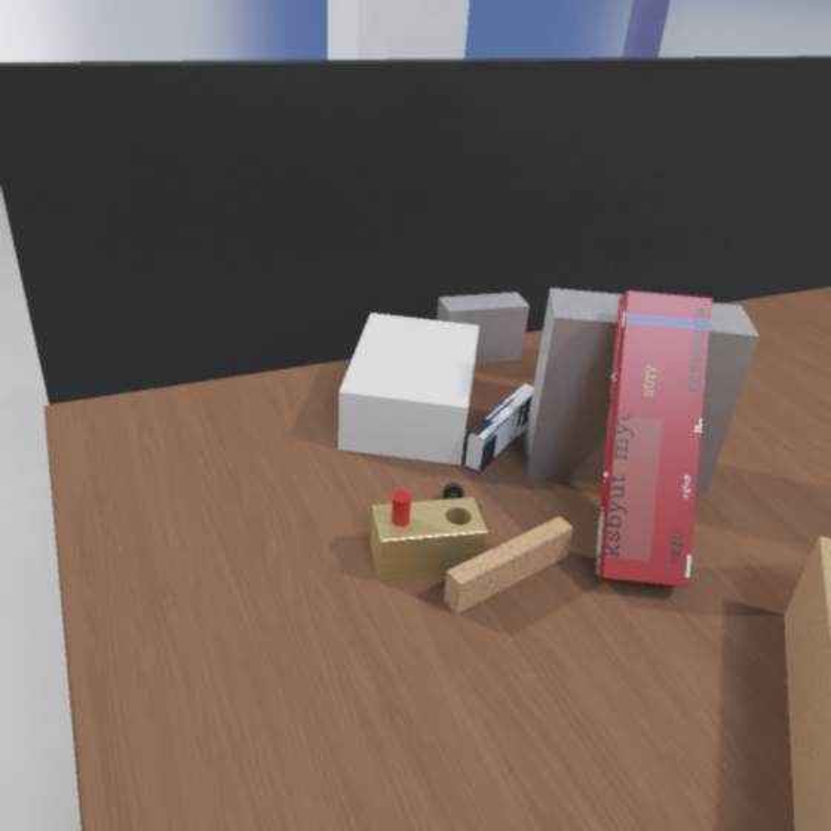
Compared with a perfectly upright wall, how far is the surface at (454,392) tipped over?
around 90 degrees
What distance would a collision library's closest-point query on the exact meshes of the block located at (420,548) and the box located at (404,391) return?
around 0.078 m
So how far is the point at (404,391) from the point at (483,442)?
around 0.068 m
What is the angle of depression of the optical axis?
around 33 degrees
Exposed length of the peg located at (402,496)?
around 0.019 m
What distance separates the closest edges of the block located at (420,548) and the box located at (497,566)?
around 0.006 m
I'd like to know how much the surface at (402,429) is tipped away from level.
around 90 degrees
